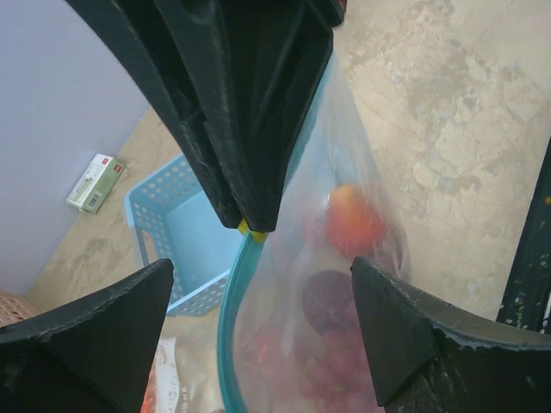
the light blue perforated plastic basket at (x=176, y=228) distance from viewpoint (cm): 54.2
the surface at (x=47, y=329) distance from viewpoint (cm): 7.3
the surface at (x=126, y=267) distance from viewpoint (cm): 55.4
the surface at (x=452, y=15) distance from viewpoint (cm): 51.2
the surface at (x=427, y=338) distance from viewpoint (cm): 7.4
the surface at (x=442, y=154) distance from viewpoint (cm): 42.7
